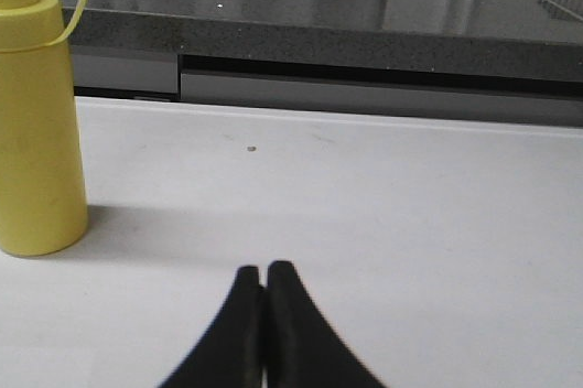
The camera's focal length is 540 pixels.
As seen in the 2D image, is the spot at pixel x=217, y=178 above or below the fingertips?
Above.
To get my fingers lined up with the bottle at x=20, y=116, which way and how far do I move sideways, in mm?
Left by 144 mm.
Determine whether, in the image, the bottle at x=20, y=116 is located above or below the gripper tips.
Above.
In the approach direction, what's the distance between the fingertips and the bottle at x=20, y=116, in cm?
20.2 cm.
